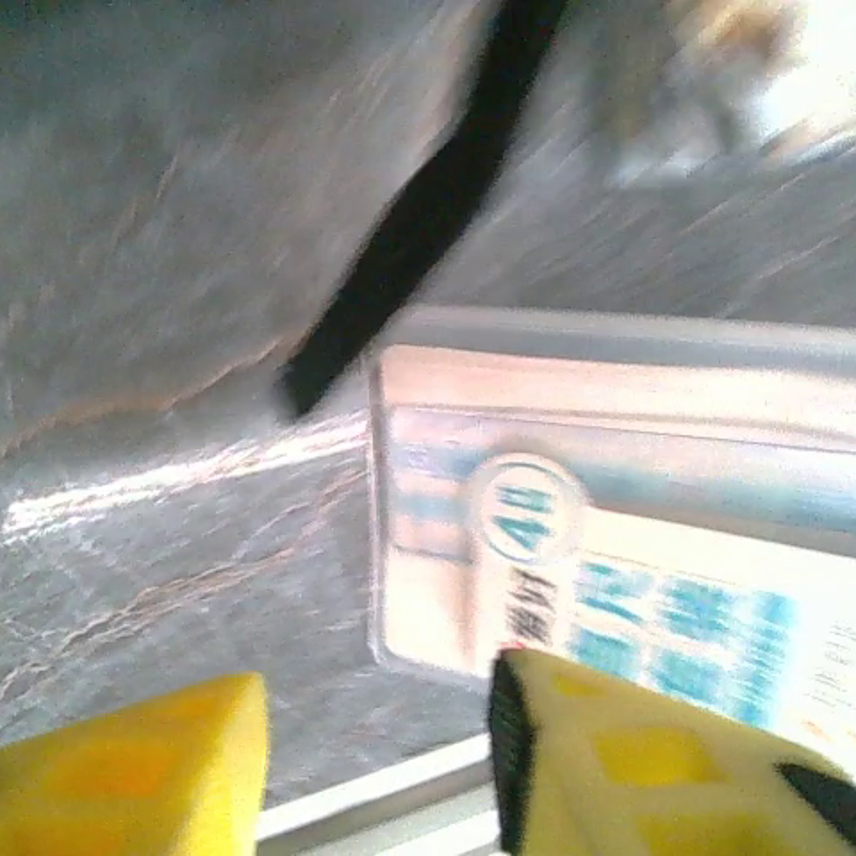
tool tip to the black strap at [425, 214] (centimetres): 8.6
